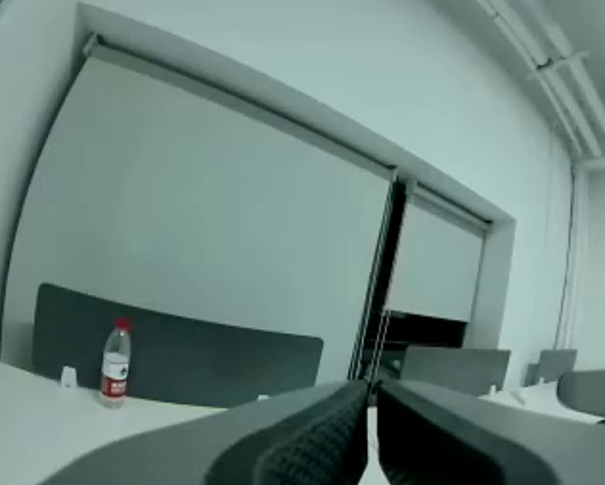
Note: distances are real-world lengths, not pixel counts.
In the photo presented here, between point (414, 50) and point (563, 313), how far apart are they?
2264mm

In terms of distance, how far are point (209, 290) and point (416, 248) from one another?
95.6 centimetres

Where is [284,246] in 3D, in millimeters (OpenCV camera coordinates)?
(-66, 14, 1045)

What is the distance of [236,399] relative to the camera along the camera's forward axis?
0.790 meters

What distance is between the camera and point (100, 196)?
829 millimetres

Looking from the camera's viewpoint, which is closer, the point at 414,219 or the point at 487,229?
the point at 414,219

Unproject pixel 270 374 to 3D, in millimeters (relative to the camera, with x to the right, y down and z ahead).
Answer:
(-102, 388, 822)

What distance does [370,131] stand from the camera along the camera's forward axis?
1.015 m

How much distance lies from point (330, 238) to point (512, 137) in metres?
1.386

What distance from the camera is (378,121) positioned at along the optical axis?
3.354 feet

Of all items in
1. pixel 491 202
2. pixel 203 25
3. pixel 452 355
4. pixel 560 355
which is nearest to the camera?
pixel 203 25

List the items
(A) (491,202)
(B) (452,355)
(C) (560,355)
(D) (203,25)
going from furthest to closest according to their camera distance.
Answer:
1. (C) (560,355)
2. (A) (491,202)
3. (B) (452,355)
4. (D) (203,25)

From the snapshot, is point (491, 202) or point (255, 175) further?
point (491, 202)

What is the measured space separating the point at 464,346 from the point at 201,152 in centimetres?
166.1

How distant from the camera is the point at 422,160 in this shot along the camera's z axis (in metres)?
1.107

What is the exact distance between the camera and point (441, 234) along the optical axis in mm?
1405

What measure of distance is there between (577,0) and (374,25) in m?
1.712

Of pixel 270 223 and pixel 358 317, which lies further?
pixel 358 317

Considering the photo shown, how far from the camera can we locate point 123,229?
0.855 metres

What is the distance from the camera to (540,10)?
38.12 inches

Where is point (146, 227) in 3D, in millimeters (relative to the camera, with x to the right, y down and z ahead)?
(-489, -45, 880)

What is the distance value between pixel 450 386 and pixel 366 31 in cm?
157.6

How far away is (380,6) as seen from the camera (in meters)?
1.053
